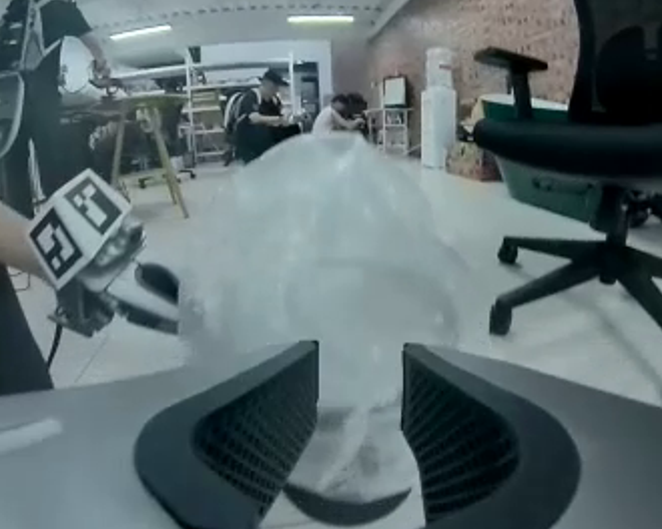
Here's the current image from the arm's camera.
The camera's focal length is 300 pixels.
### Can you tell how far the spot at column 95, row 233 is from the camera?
Approximately 241 millimetres.

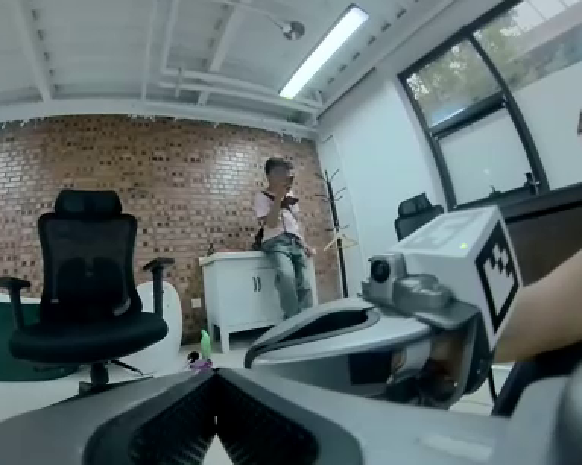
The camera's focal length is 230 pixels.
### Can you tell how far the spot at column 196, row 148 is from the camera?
Approximately 2367 millimetres.

